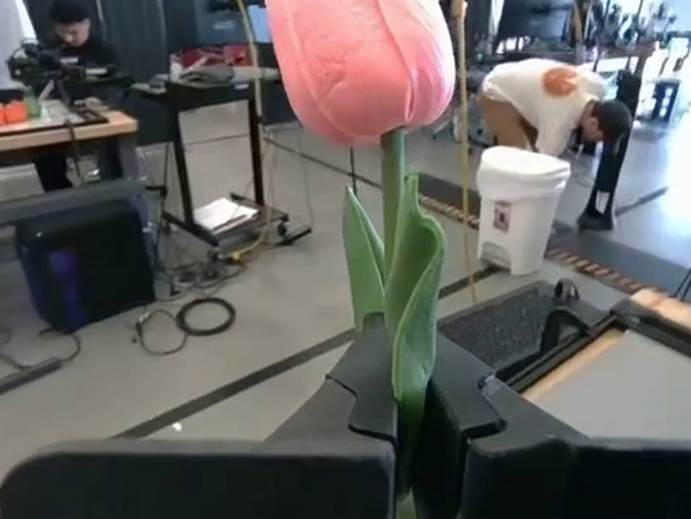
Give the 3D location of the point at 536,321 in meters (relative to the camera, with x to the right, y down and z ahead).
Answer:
(0.515, 0.167, 1.326)

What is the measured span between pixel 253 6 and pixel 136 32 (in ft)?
2.41

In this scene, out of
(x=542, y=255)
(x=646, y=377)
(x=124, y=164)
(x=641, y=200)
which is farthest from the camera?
(x=641, y=200)

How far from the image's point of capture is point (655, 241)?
3010mm

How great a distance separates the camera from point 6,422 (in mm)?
1728

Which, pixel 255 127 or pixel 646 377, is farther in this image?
pixel 255 127

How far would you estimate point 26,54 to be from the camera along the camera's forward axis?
2421 mm

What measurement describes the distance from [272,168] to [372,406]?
168.73 inches

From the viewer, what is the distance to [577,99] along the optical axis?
2.57 metres

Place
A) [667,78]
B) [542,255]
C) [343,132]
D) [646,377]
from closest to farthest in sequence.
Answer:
[343,132] < [646,377] < [542,255] < [667,78]

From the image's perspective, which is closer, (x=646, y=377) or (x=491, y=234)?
(x=646, y=377)

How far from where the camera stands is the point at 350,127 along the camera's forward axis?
90 mm

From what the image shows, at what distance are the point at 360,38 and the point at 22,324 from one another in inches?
103.43

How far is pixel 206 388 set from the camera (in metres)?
1.89

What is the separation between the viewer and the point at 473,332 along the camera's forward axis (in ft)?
4.21

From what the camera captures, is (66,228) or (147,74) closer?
(66,228)

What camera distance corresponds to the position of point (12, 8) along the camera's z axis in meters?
3.66

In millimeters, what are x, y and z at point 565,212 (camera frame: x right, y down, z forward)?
(1525, -323, 3399)

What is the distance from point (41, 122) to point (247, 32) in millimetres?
1049

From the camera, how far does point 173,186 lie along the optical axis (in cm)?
310.9

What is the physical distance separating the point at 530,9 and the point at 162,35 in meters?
2.98

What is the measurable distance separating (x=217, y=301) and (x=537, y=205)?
5.451 feet

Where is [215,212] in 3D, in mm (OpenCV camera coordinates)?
(-771, -277, 2958)
